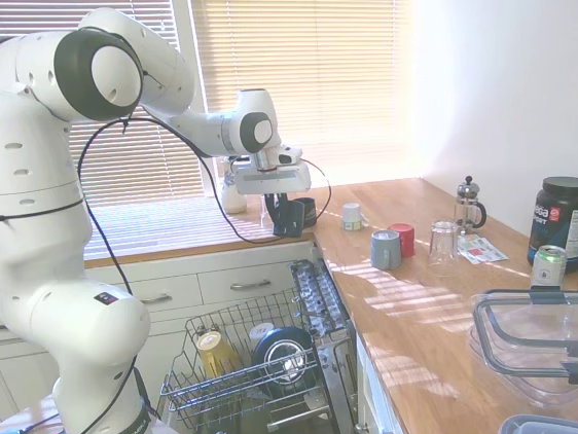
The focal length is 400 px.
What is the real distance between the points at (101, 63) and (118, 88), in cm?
3.1
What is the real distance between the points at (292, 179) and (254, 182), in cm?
10.5
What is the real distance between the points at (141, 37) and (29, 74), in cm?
16.2
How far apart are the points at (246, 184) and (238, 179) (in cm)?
2.4
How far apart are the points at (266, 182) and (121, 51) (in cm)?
54.3
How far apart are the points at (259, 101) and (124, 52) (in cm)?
42.2
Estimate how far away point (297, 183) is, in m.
0.998
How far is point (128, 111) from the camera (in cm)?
51.5
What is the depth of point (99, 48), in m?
0.464
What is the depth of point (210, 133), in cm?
86.3
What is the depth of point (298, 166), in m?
0.966
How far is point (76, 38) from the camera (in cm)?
45.8
